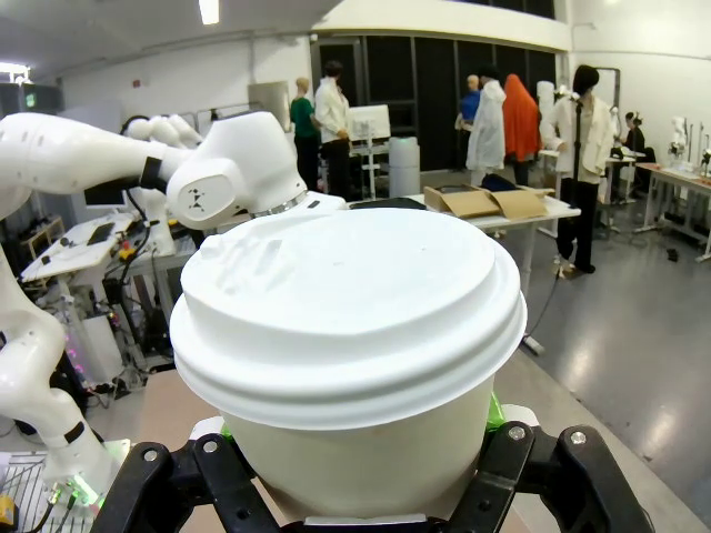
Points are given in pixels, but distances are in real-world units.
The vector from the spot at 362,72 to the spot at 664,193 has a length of four hundred eighty-eight centimetres.
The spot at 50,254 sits one hundred ninety-nine centimetres from the camera.
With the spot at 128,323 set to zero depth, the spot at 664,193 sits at two hundred seven centimetres.
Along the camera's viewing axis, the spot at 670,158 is three hundred fifty-seven centimetres out.
